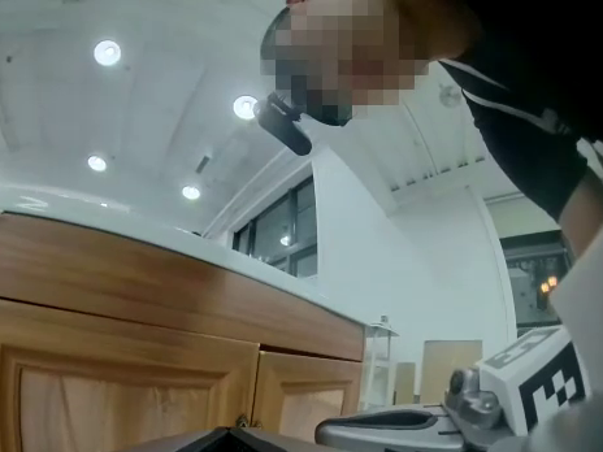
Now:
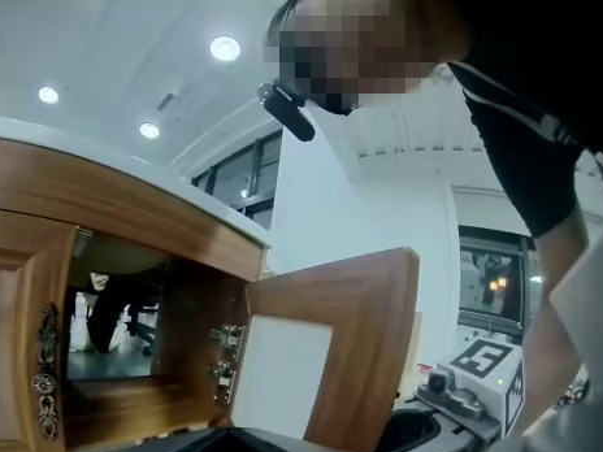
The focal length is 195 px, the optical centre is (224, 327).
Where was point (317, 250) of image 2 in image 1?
[367, 290]
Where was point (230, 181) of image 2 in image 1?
[270, 231]
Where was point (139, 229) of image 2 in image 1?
[295, 338]
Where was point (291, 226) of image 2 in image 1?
[338, 269]
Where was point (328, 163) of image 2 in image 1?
[364, 203]
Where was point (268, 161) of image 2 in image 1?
[303, 207]
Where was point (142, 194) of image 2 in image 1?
[294, 306]
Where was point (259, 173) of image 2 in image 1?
[296, 220]
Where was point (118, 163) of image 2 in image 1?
[276, 279]
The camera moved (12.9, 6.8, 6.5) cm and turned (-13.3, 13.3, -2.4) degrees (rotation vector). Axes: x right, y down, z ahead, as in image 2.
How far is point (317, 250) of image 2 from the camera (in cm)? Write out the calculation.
In image 1: (367, 290)
Lens distortion: too large to triangulate
Depth: about 233.9 cm
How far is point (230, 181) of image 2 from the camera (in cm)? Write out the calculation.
In image 1: (270, 231)
Lens distortion: too large to triangulate
Depth: about 393.0 cm
